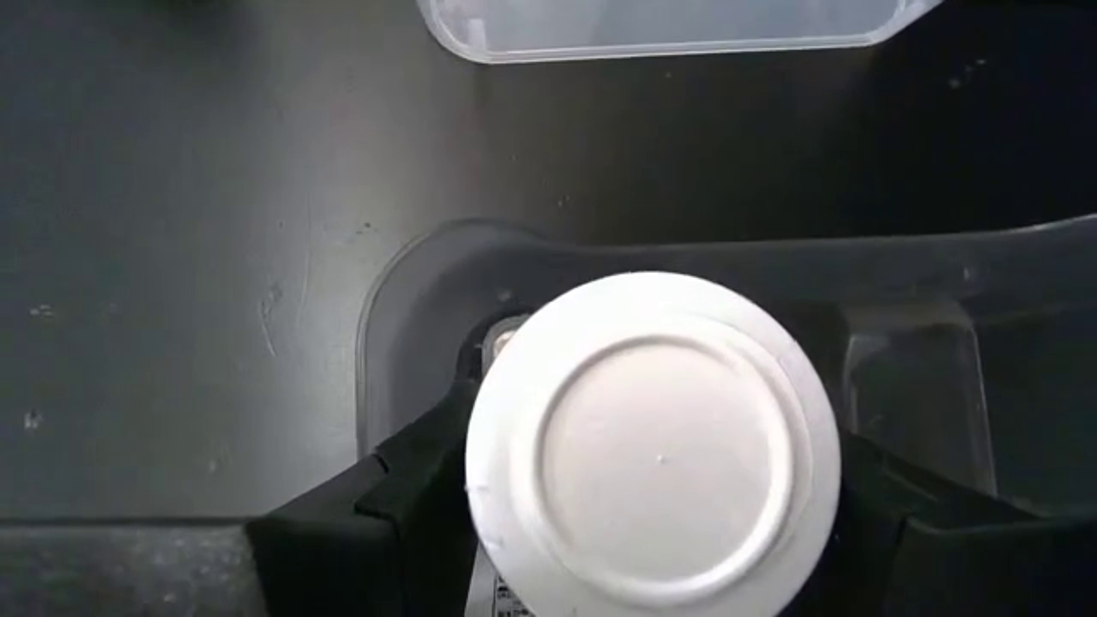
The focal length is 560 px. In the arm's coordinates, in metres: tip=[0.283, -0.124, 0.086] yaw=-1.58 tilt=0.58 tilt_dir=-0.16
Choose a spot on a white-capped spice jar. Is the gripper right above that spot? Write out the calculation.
White-capped spice jar: pixel (653, 463)
Spot straight below the gripper: (605, 411)
Error right in the picture ≈ -0.003 m
Error up in the picture ≈ -0.009 m
Picture right, in the arm's axes = (cos(yaw), sin(yaw)) = (cos(-1.58), sin(-1.58)) = (-0.009, -1.000)
Picture up, in the arm's axes = (-sin(yaw), cos(yaw)) = (1.000, -0.009)
Move = error right * picture right + error up * picture up = -0.003 * (-0.009, -1.000) + (-0.009) * (1.000, -0.009) = (-0.009, 0.003) m
New position = tip + move = (0.283, -0.124) + (-0.009, 0.003) = (0.274, -0.121) m
Distance to move = sqrt((-0.009)^2 + 0.003^2) = 0.009 m
Lined up (within 0.02 m)? 0.009 < 0.02, so yes
